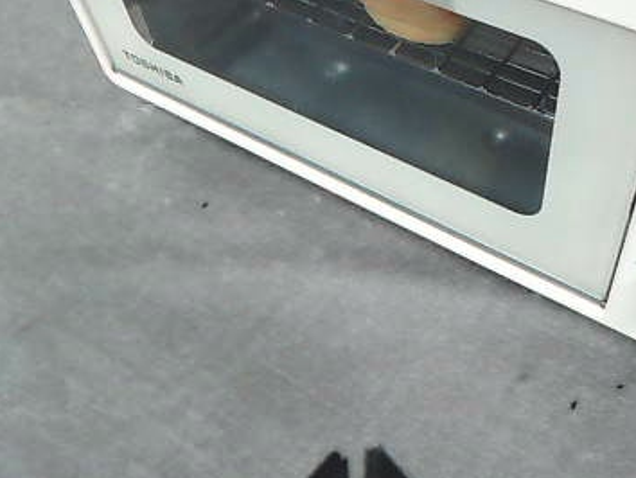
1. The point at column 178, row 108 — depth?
46.4 centimetres, roughly.
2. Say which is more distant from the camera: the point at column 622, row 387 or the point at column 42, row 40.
The point at column 42, row 40.
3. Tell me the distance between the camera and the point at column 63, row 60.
Close to 53.1 centimetres.
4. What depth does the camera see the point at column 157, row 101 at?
The depth is 47.3 centimetres.
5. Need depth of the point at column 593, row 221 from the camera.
30.2 centimetres, roughly.
